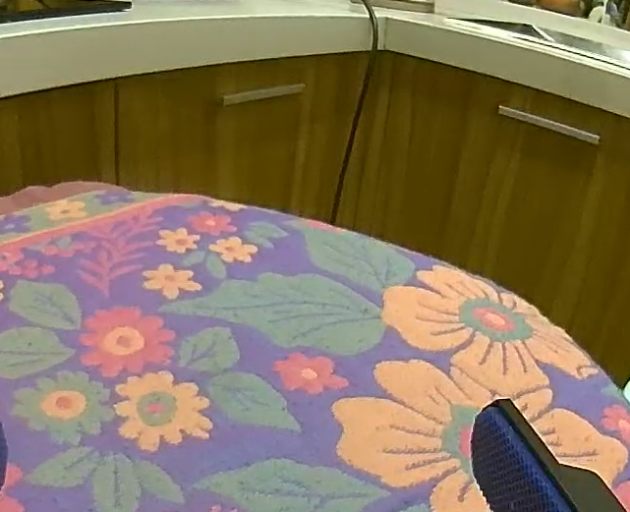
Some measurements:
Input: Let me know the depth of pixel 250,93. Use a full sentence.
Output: From the lens, pixel 250,93 is about 668 millimetres away.
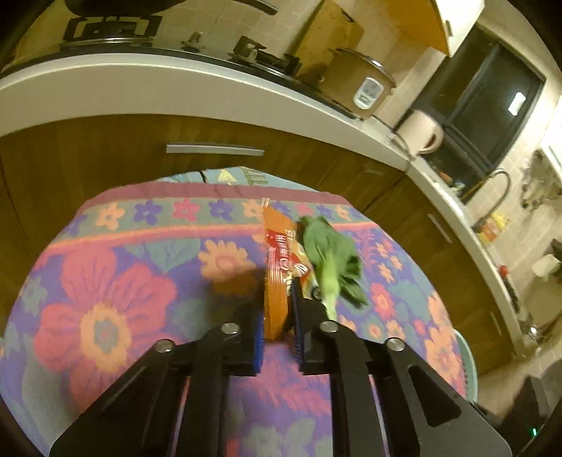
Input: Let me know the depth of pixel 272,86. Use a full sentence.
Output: From the lens, pixel 272,86 is about 244 millimetres away.
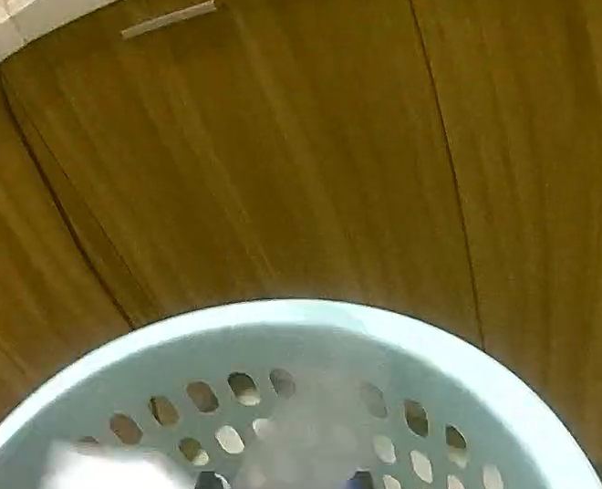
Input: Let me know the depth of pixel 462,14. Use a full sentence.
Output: From the lens, pixel 462,14 is about 394 millimetres away.
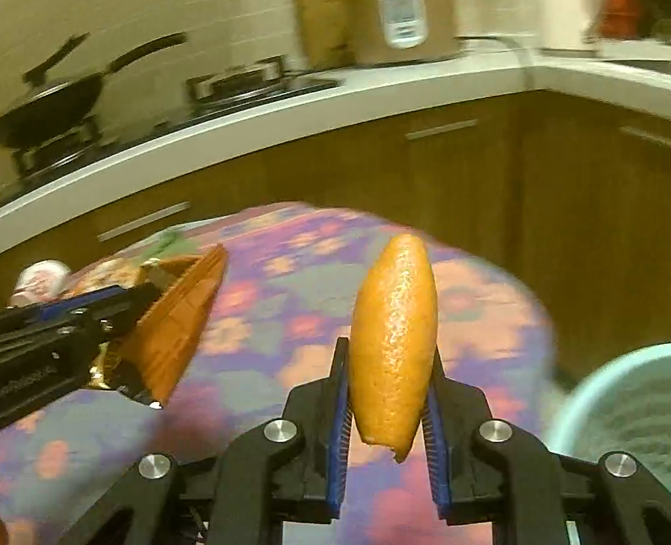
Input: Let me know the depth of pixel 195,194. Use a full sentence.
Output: From the lens, pixel 195,194 is about 568 millimetres away.
